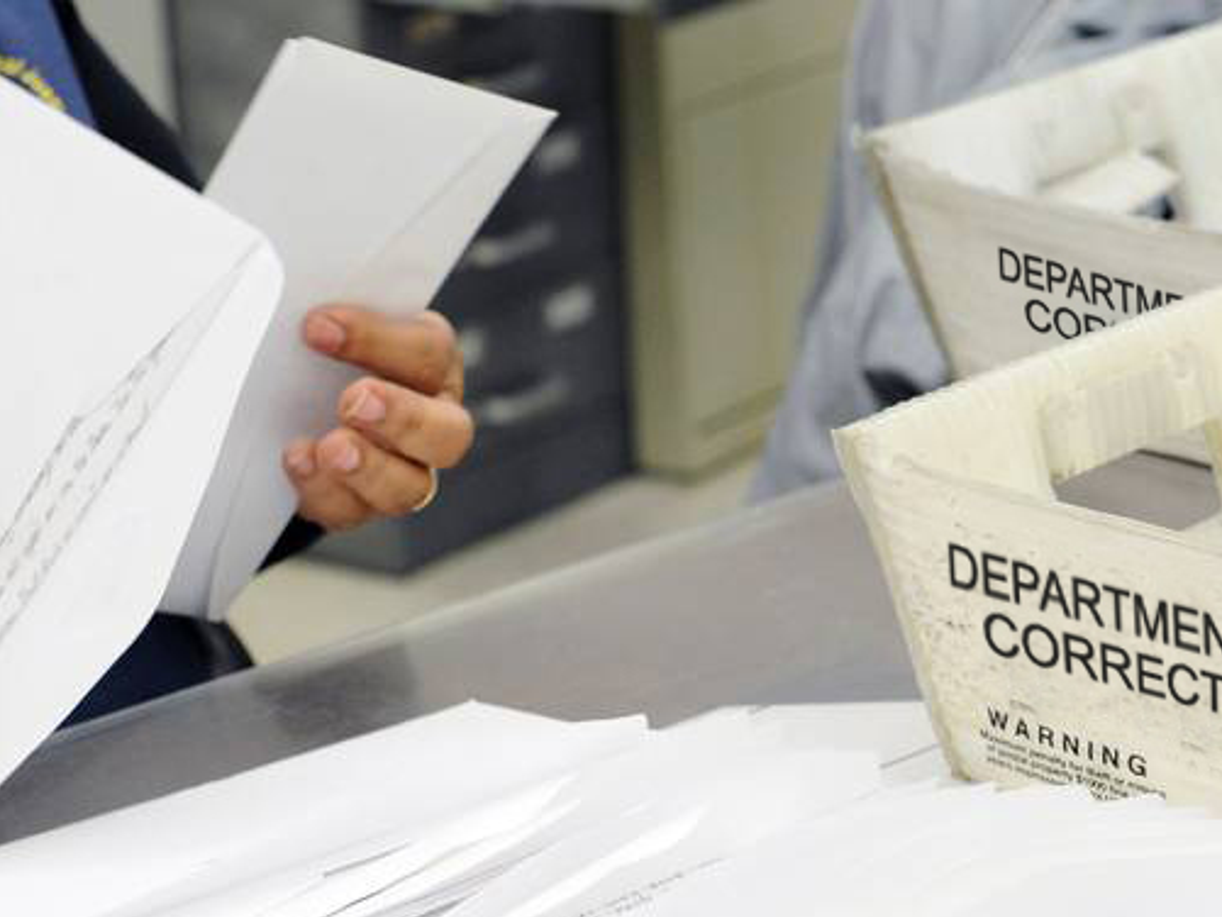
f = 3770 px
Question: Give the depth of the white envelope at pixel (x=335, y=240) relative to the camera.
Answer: 1.64 m.

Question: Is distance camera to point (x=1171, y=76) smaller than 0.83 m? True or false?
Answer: False.

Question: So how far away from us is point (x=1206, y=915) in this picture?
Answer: 1.25 m.

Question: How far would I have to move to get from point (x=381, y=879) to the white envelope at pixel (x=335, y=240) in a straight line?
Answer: 0.39 m.

